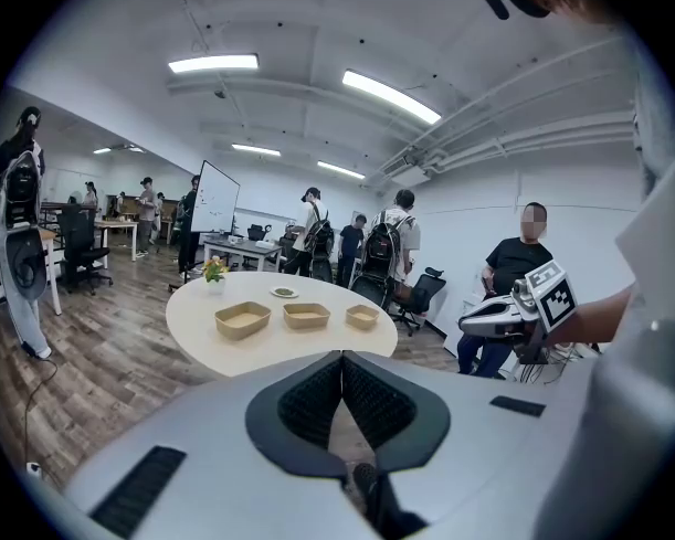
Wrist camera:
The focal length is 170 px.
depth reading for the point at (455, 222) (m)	2.48
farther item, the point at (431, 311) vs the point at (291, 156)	point at (291, 156)
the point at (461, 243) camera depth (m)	2.34
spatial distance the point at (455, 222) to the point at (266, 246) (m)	3.11
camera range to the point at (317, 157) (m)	4.02
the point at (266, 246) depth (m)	2.29
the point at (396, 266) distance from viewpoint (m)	1.33
